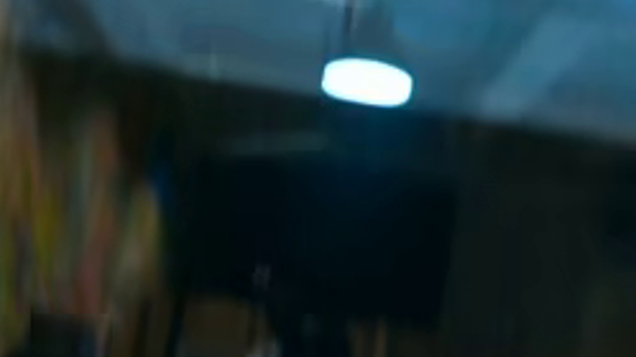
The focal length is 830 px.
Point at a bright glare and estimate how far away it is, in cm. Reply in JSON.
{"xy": [371, 82], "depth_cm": 97.0}
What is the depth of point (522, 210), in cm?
94.3
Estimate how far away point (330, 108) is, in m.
0.958
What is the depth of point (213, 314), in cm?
92.2
